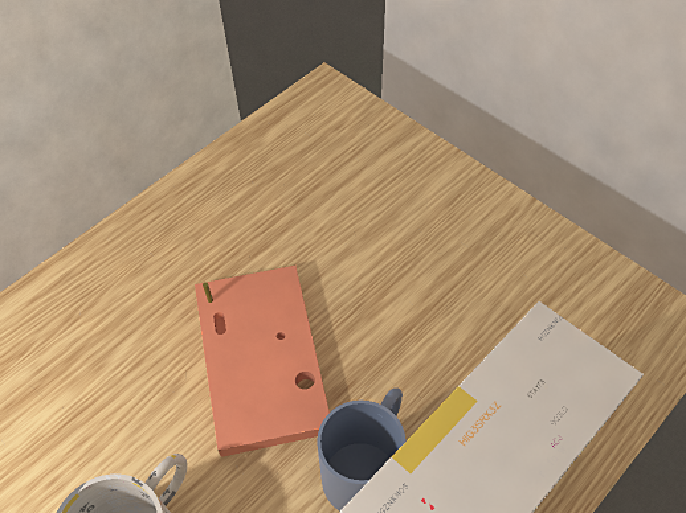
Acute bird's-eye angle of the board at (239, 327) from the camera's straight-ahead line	12°
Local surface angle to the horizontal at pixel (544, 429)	0°
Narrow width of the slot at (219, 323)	11 mm
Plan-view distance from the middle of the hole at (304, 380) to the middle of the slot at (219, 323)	112 mm
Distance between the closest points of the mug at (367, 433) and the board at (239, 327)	16 mm
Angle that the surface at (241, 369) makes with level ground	0°
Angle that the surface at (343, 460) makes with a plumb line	90°
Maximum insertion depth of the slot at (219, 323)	11 mm
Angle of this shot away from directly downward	36°
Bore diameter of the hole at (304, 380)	20 mm
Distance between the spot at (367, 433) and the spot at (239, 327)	180 mm
